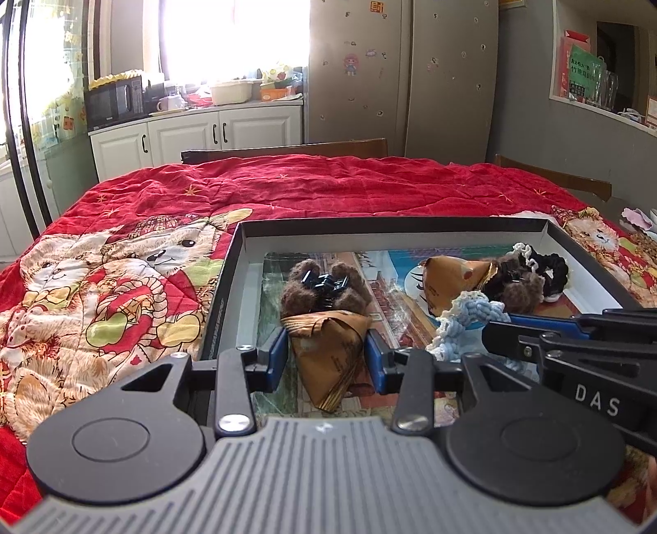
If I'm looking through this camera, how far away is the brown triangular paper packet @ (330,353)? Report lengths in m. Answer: 0.141 metres
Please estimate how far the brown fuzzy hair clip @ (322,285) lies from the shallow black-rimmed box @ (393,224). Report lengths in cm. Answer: 10.7 centimetres
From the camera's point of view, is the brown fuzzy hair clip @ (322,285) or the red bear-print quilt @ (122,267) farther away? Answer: The red bear-print quilt
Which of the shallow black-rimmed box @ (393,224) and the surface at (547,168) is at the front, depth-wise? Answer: The shallow black-rimmed box @ (393,224)
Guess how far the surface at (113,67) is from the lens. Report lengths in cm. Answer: 144.7 centimetres
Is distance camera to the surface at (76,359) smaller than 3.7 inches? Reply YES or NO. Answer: NO
